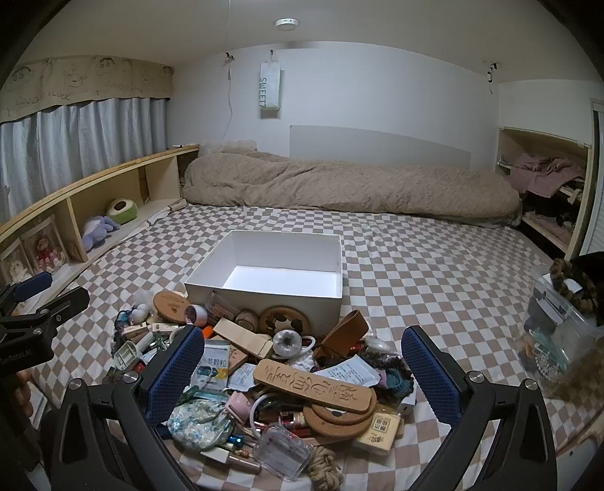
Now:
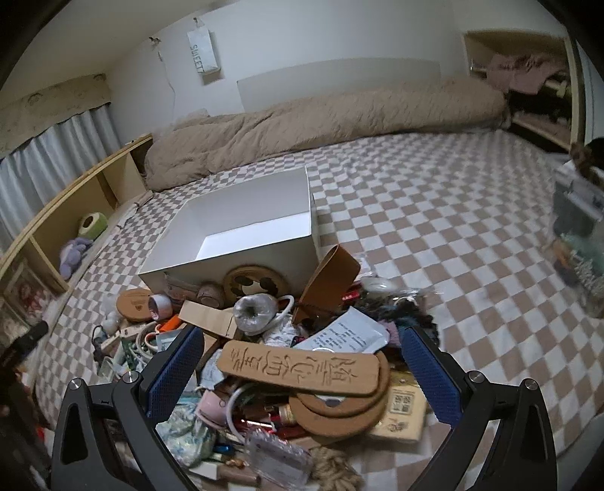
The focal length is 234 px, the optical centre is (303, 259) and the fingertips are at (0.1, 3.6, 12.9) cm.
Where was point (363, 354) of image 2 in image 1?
[362, 386]
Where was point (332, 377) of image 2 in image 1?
[339, 396]
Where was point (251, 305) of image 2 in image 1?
[290, 337]
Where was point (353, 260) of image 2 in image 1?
[365, 323]
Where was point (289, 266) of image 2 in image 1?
[317, 315]
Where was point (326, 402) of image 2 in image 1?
[332, 413]
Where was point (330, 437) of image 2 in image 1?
[331, 438]
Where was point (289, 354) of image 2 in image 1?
[310, 377]
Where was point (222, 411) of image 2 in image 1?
[247, 409]
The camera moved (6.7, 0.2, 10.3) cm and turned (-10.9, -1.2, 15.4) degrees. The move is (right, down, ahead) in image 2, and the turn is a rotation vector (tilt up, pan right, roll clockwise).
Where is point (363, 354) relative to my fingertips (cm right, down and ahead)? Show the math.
Match in image 1: (362, 386)
Lens distortion: too large to triangulate
Estimated depth ≈ 20.3 cm
Right of the camera ≈ 5.6 cm
Down from the camera ≈ 9.0 cm
From the fingertips = (right, down, depth) - fingertips = (5.6, 9.0, 20.3) - (0.1, 3.6, 12.9) = (5.5, 5.4, 7.4) cm
Between the fingers? no
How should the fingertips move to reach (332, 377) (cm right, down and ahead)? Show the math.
Match in image 1: (339, 396)
Lens distortion: too large to triangulate
Estimated depth ≈ 19.2 cm
Right of the camera ≈ 2.6 cm
Down from the camera ≈ 10.7 cm
From the fingertips = (right, down, depth) - fingertips = (2.6, 10.7, 19.2) - (0.1, 3.6, 12.9) = (2.5, 7.1, 6.3) cm
Between the fingers? no
